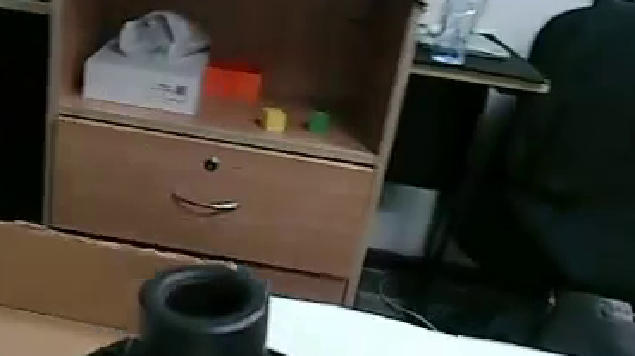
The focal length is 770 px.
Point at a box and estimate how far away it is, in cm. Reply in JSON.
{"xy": [116, 78], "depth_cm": 138.0}
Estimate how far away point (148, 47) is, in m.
1.395
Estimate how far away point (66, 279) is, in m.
0.427
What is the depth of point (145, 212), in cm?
132.5
